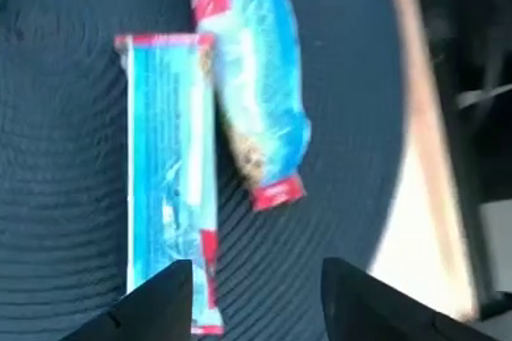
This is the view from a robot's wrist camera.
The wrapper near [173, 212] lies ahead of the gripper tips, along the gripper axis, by 6 centimeters.
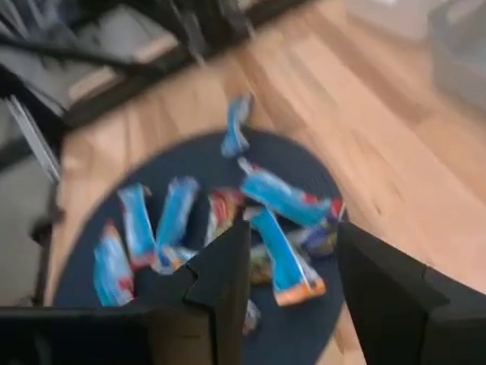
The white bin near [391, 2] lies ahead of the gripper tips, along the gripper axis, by 41 centimeters.
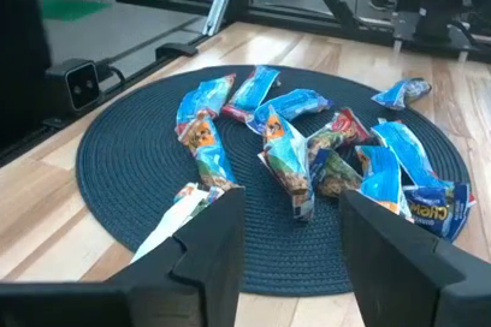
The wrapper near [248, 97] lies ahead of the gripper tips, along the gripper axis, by 32 centimeters.
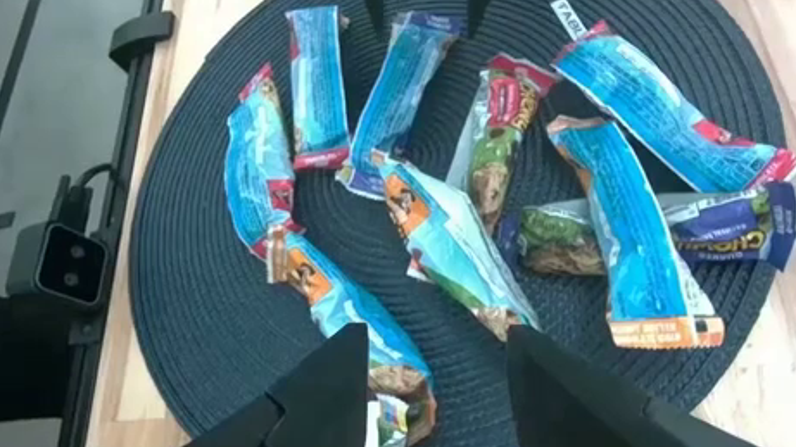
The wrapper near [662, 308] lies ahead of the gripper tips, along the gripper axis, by 9 centimeters.
